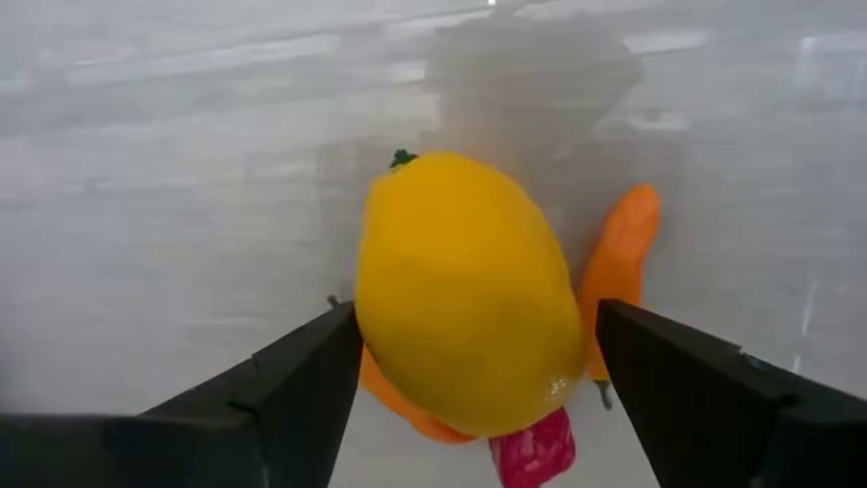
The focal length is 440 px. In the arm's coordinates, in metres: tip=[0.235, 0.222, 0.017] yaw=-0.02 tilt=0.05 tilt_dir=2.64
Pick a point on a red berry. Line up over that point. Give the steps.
Red berry: pixel (534, 448)
Going straight down, the gripper lands at: (477, 325)
Offset right in the image ≈ 0.017 m
Offset up in the image ≈ -0.038 m
Image right, in the arm's axes = (cos(yaw), sin(yaw)) = (cos(-0.02), sin(-0.02)) = (1.000, -0.020)
Image up, in the arm's axes = (-sin(yaw), cos(yaw)) = (0.020, 1.000)
Move = offset right × image right + offset up × image up = 0.017 × (1.000, -0.020) + (-0.038) × (0.020, 1.000) = (0.016, -0.038) m
Goal = tip + move = (0.235, 0.222) + (0.016, -0.038) = (0.251, 0.184) m
Distance to move = √(0.016² + (-0.038)²) = 0.041 m
Lined up before moving (within 0.02 m)? 0.041 ≥ 0.02, so no
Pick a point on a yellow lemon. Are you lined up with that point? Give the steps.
Yellow lemon: pixel (466, 293)
Going straight down, the gripper lands at: (477, 325)
Offset right in the image ≈ -0.003 m
Offset up in the image ≈ 0.016 m
Image right, in the arm's axes = (cos(yaw), sin(yaw)) = (cos(-0.02), sin(-0.02)) = (1.000, -0.020)
Image up, in the arm's axes = (-sin(yaw), cos(yaw)) = (0.020, 1.000)
Move = offset right × image right + offset up × image up = -0.003 × (1.000, -0.020) + 0.016 × (0.020, 1.000) = (-0.003, 0.016) m
Goal = tip + move = (0.235, 0.222) + (-0.003, 0.016) = (0.232, 0.238) m
Distance to move = √((-0.003)² + 0.016²) = 0.016 m
Lined up (within 0.02 m)? 0.016 < 0.02, so yes
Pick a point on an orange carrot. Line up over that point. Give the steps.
Orange carrot: pixel (617, 271)
Going straight down, the gripper lands at: (477, 325)
Offset right in the image ≈ 0.037 m
Offset up in the image ≈ 0.011 m
Image right, in the arm's axes = (cos(yaw), sin(yaw)) = (cos(-0.02), sin(-0.02)) = (1.000, -0.020)
Image up, in the arm's axes = (-sin(yaw), cos(yaw)) = (0.020, 1.000)
Move = offset right × image right + offset up × image up = 0.037 × (1.000, -0.020) + 0.011 × (0.020, 1.000) = (0.037, 0.010) m
Goal = tip + move = (0.235, 0.222) + (0.037, 0.010) = (0.272, 0.232) m
Distance to move = √(0.037² + 0.010²) = 0.038 m
Lined up before moving (within 0.02 m)? 0.038 ≥ 0.02, so no
